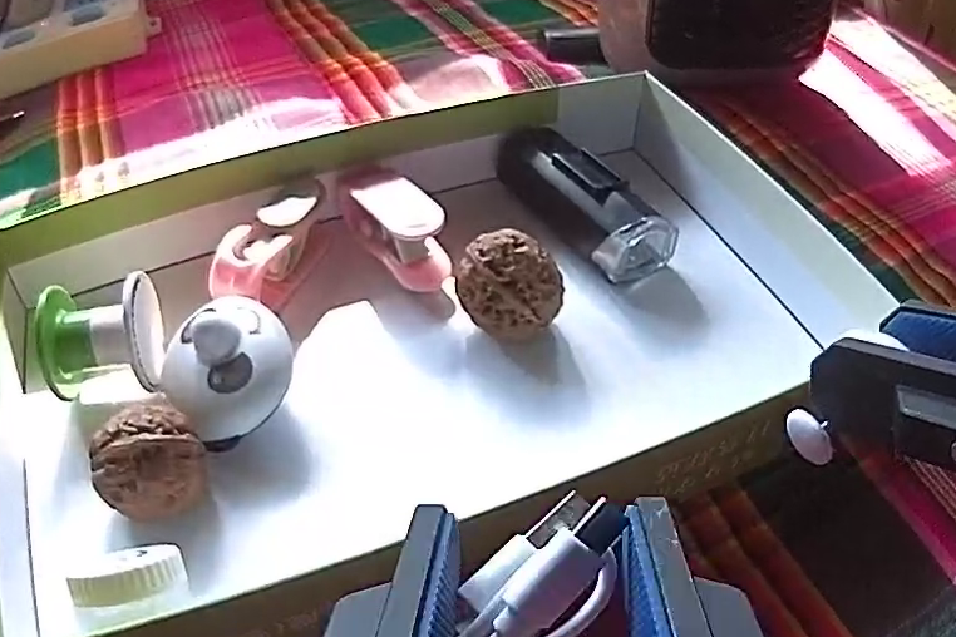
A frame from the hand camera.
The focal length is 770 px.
After releasing the green spool, which way in the camera image should the wrist move to get to the white round toy, right or left? right
In a coordinate system for this image where y increases upward, would the black cylinder @ (584,202) get a higher y value than the white round toy? yes
If a vertical line is drawn on the image halfway between the black cylinder @ (584,202) and the white round toy, is the white round toy to its right or left? left
Which piece, right or left, would the green spool land in if the picture were sliced top to bottom at a point between the green spool and the black cylinder @ (584,202)? left
